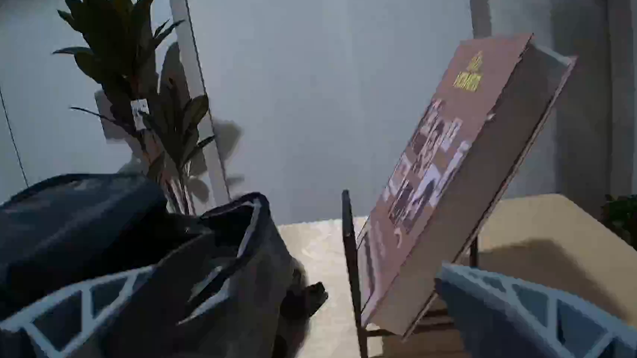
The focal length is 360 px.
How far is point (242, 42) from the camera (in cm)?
176.7
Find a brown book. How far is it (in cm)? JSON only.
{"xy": [496, 93], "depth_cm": 25.4}
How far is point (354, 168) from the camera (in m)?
1.888
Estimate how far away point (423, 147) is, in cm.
36.5
